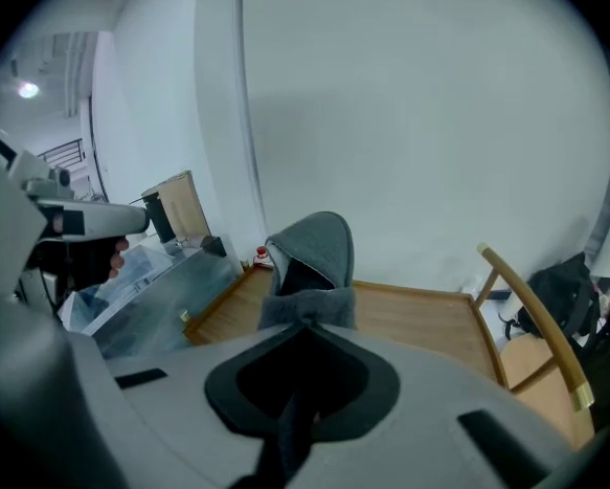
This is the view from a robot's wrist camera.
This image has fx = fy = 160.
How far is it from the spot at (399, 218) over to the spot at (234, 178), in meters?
0.519 m
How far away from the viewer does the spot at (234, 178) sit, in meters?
0.450 m
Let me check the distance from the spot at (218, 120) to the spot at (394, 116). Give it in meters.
0.480 m
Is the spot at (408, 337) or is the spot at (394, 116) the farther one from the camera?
The spot at (394, 116)
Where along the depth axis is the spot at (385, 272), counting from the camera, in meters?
0.539 m
